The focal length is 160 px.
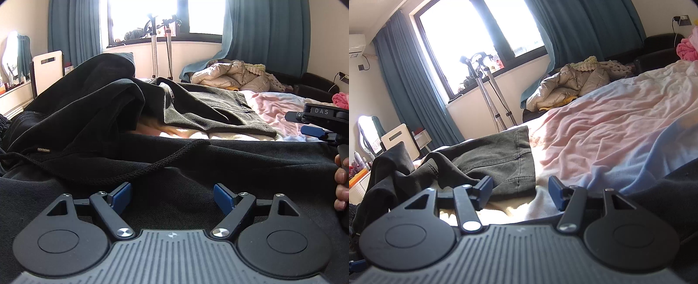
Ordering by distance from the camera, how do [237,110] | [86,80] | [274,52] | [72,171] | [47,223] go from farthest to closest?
[274,52] > [237,110] > [86,80] > [72,171] > [47,223]

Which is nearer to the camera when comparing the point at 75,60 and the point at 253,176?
the point at 253,176

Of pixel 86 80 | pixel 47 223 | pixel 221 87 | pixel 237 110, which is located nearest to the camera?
pixel 47 223

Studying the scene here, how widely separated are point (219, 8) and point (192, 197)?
193.3 cm

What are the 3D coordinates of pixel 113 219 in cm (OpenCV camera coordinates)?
(-2.8, 3.5, 6.9)

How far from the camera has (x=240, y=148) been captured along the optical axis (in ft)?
0.683

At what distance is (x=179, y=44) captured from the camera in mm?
1406

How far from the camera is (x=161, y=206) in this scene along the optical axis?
14.7cm

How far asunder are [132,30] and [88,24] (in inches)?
20.47

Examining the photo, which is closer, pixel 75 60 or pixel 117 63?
pixel 117 63

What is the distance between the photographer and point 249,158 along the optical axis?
17.8 cm

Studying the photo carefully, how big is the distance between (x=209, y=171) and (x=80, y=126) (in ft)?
0.566

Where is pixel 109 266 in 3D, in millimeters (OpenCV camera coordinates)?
(-20, 39, 40)

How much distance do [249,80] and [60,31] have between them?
196.0 centimetres

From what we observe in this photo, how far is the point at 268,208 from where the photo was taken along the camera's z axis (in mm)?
83

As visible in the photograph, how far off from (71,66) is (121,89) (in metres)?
1.619

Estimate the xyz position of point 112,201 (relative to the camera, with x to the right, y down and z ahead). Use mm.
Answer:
(-40, 38, 101)

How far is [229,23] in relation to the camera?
1.128 meters

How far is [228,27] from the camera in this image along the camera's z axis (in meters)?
1.157

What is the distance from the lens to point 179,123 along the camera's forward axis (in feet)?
0.977

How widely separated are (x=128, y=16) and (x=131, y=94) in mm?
1819

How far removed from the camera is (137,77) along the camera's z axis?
5.060 ft
